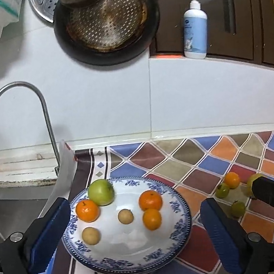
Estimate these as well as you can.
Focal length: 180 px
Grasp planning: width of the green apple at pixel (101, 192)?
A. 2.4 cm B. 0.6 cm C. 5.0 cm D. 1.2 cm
C

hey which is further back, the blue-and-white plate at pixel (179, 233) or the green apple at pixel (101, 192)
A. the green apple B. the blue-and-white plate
A

